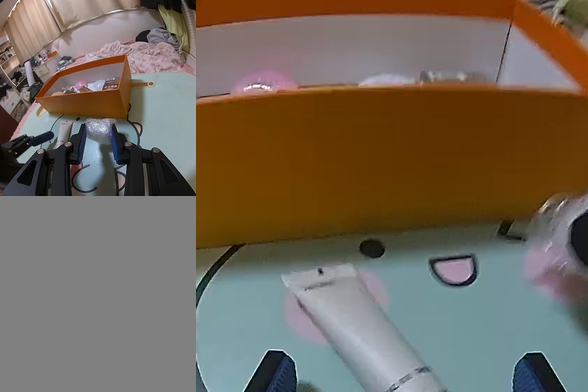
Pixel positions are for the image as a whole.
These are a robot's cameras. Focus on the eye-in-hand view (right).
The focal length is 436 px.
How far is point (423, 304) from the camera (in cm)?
15.7
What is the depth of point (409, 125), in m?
0.14
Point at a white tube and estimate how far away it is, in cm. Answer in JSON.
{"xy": [383, 358], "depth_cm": 12.3}
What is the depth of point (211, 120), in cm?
12.0
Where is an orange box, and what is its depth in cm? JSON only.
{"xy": [326, 161], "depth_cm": 14.5}
